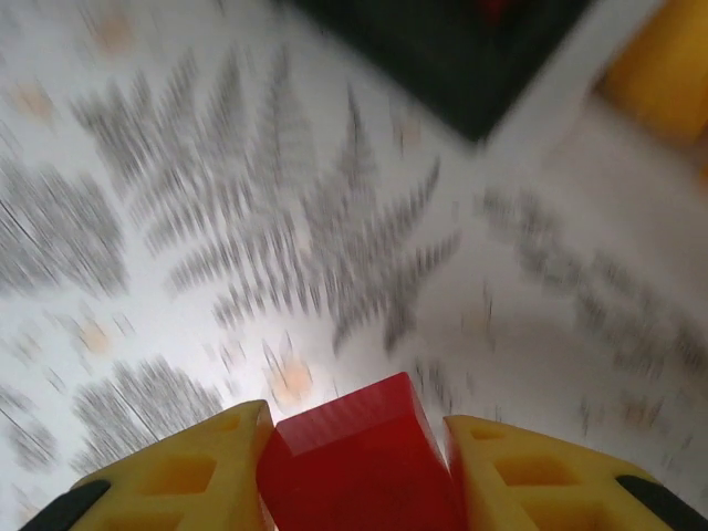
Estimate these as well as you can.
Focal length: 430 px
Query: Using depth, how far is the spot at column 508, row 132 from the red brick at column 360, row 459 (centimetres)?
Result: 9.3
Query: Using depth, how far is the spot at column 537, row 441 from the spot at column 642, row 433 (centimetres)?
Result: 10.3
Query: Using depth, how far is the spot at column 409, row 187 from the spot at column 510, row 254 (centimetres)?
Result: 4.3
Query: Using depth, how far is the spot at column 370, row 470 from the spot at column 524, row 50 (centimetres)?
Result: 10.1
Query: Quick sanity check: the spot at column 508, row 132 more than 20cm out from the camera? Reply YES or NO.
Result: NO
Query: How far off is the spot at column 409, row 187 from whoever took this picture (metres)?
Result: 0.158
